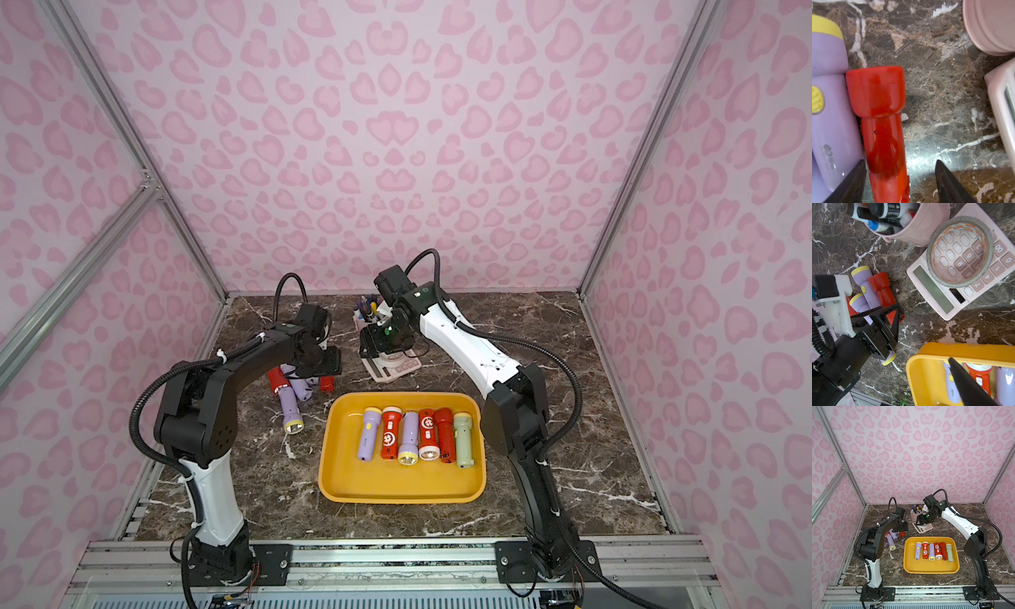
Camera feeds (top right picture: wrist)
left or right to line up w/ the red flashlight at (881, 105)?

Left

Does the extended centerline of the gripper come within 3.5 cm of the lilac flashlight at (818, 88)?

No

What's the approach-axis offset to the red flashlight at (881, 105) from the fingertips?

0.6 cm

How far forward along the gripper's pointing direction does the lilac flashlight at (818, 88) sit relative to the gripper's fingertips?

0.8 cm

